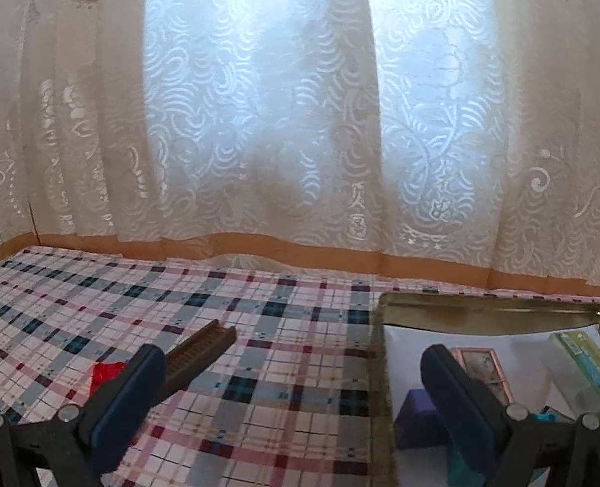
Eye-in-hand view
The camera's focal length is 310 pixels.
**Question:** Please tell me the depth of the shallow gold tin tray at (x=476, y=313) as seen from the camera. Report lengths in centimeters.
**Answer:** Roughly 24.0 centimeters.

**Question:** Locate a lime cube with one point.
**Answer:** No lime cube in view, so I can't say.

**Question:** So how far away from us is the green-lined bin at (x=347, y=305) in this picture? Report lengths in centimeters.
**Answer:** This image doesn't seem to have a green-lined bin in it.

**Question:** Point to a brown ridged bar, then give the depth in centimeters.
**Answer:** (x=200, y=352), 22.0 centimeters

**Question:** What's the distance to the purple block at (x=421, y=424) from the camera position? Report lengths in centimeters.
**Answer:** Roughly 13.6 centimeters.

